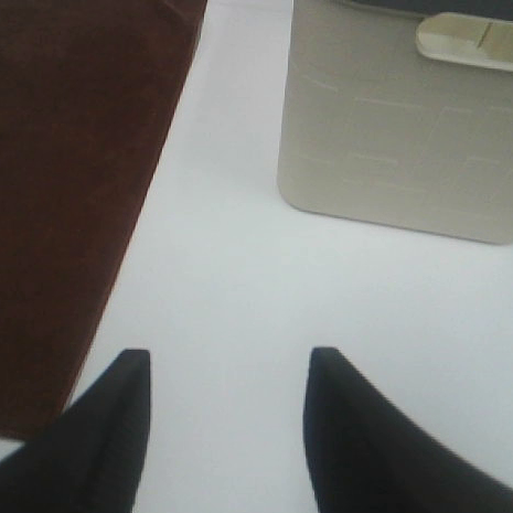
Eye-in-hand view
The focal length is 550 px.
Query: Is the beige bin at (427, 132) sitting left or right of the fingertips? Return JSON.
Result: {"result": "right"}
Query: The beige bin at (427, 132): still ahead of the fingertips after they advance 10 centimetres in the direction they face? Return JSON.
Result: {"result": true}
Query: In the picture from the camera on the wrist, what's the up/down difference between the beige bin at (427, 132) and the gripper's direction line? Give it in centimeters. Roughly is fine. Return JSON. Use signs: + is down.
Result: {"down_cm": -1}
